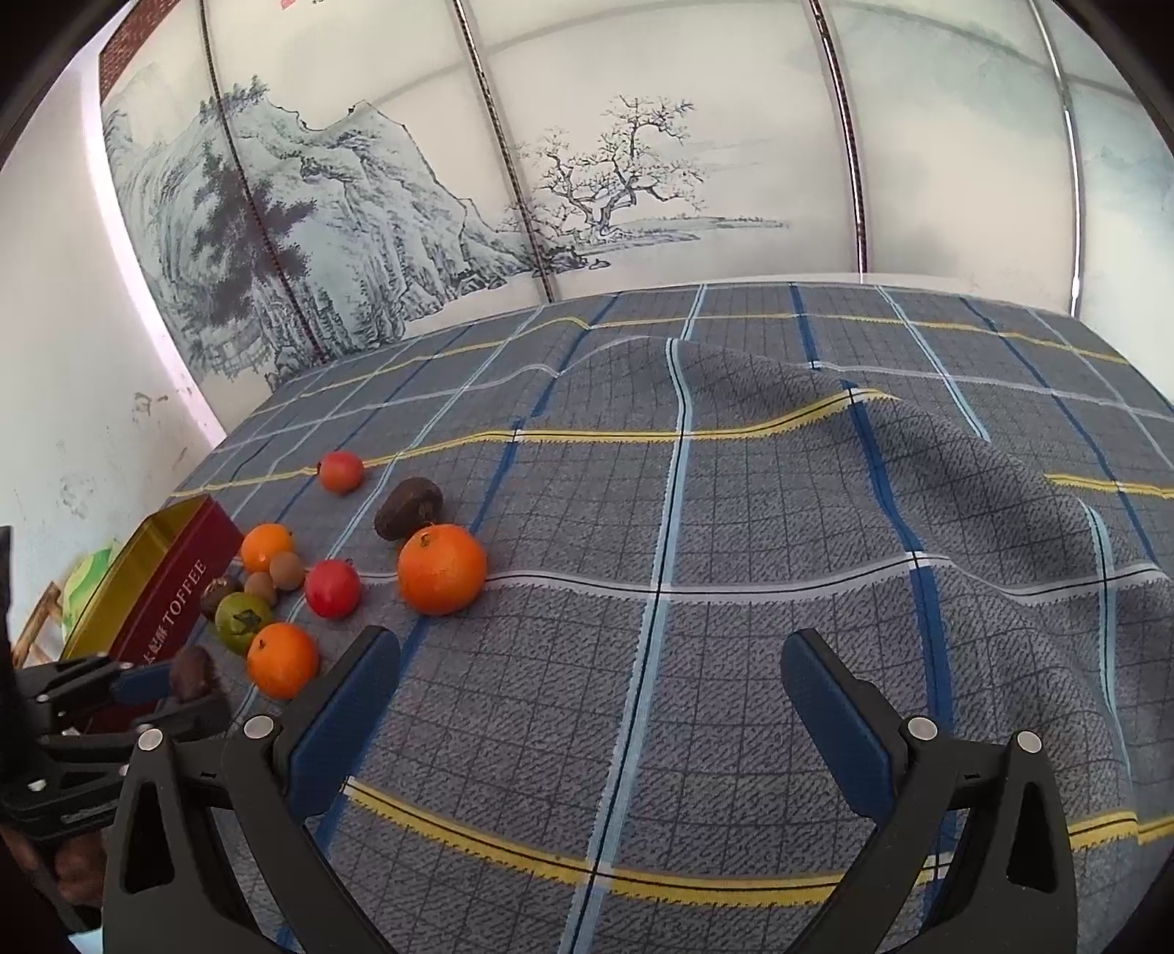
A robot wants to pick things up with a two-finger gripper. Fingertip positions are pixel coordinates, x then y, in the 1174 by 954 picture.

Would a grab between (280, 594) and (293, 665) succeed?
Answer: No

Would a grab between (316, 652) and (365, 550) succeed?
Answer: No

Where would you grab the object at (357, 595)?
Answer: [[294, 616], [395, 577]]

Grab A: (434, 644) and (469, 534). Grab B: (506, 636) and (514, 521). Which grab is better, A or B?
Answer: A

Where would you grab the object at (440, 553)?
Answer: [[394, 625], [505, 547]]

